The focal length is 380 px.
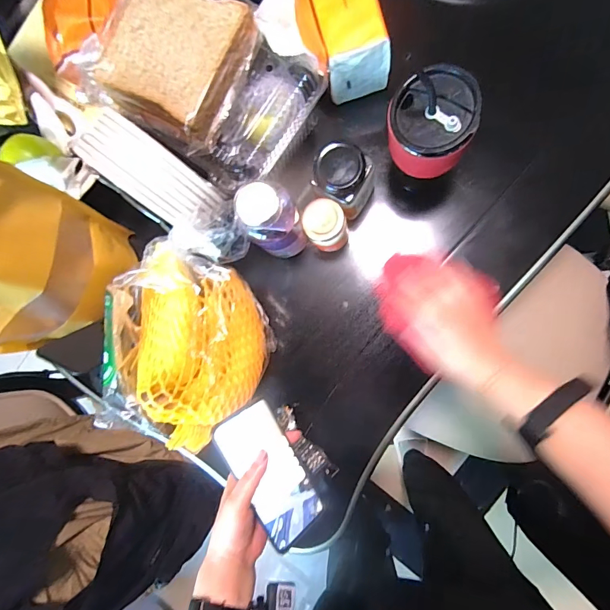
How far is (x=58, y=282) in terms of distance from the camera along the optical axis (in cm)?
46.3

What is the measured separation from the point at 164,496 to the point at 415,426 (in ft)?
1.71

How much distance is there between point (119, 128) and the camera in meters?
0.41

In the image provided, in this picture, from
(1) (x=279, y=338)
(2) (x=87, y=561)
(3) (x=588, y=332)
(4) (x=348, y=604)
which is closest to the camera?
(4) (x=348, y=604)

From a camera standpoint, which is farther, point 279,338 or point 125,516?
point 125,516

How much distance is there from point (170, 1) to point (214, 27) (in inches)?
2.28

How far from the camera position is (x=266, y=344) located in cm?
50.4

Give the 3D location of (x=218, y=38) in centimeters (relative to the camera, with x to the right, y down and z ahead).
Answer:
(-8.4, -26.7, 40.8)

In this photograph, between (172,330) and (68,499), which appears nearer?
(172,330)

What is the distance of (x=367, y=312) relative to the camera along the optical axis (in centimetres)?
50.0

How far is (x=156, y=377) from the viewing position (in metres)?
0.42

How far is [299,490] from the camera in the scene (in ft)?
1.46

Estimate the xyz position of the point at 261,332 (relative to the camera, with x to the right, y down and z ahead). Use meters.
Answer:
(-0.054, 0.036, 0.495)

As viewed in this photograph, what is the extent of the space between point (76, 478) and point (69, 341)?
27.8cm

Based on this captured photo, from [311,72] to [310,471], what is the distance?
1.547 feet

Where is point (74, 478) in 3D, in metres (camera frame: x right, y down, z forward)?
(-0.366, 0.280, 0.637)

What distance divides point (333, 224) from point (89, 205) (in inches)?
12.38

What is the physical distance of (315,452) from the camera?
47.4 centimetres

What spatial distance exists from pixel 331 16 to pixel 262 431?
479 millimetres

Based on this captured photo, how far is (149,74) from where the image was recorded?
424 millimetres

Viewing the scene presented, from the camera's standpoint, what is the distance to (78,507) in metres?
0.66

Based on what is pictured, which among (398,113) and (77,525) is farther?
(77,525)

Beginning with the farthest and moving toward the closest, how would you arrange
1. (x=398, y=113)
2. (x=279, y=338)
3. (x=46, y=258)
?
(x=279, y=338) > (x=46, y=258) > (x=398, y=113)
